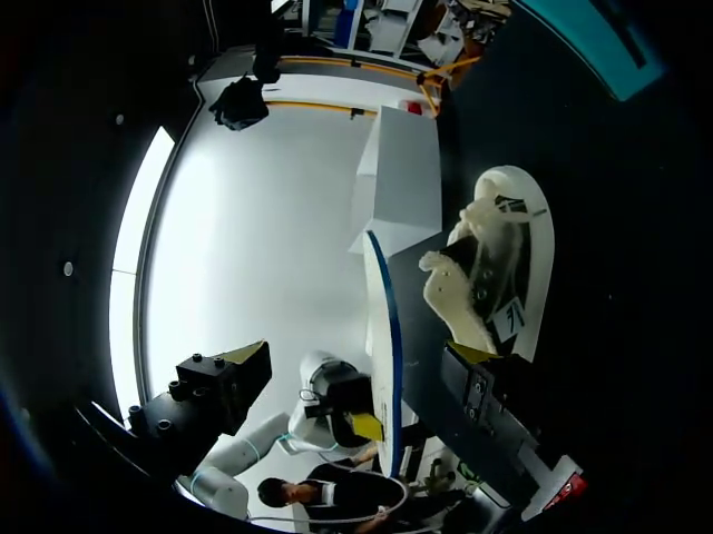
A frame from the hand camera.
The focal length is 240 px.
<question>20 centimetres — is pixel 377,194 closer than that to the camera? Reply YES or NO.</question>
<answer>NO</answer>
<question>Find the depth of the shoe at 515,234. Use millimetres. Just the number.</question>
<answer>180</answer>
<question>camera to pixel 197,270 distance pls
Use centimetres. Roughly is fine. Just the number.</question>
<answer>150</answer>
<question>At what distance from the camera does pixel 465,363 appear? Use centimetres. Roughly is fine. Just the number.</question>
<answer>8</answer>
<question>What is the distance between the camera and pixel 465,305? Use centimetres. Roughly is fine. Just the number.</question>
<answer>17</answer>
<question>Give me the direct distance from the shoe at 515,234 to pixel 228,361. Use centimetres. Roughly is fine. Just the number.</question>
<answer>23</answer>
